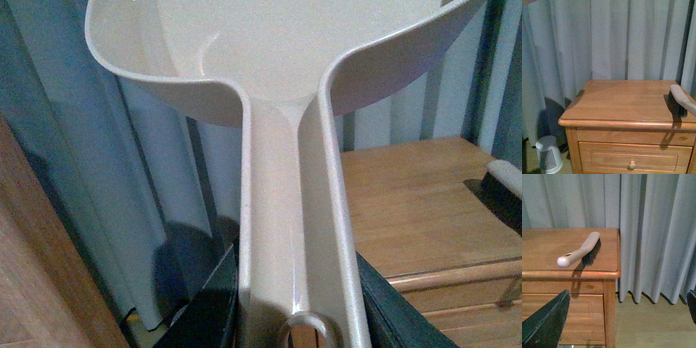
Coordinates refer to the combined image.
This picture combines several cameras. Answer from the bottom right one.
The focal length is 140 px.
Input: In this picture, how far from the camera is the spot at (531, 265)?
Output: Approximately 44.8 centimeters.
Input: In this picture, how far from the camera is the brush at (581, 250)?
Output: Approximately 39.1 centimeters.
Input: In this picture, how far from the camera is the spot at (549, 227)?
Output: Approximately 75.7 centimeters.
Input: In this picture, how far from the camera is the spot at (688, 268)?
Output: Approximately 82.7 centimeters.
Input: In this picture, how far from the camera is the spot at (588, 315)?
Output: Approximately 52.1 centimeters.
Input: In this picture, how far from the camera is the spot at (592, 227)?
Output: Approximately 77.1 centimeters.
